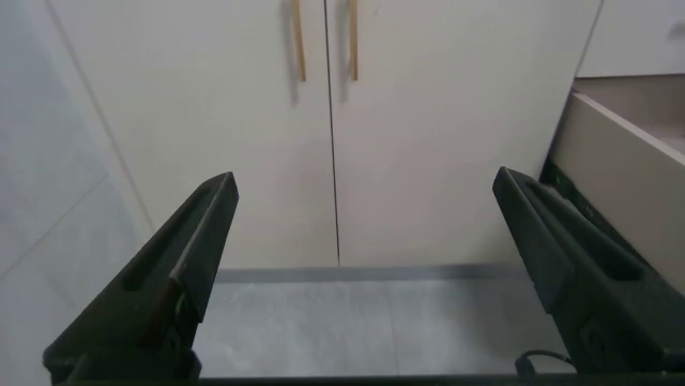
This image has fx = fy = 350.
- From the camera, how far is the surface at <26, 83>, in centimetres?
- It's 49 centimetres away.
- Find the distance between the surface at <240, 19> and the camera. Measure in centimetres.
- The depth is 52 centimetres.
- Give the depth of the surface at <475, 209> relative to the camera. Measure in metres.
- It's about 0.77 metres away.
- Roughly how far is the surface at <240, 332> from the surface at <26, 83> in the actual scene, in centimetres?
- Around 65 centimetres, point to point.
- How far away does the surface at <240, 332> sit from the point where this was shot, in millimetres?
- It's about 856 millimetres away.
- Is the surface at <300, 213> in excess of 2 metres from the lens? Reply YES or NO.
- NO
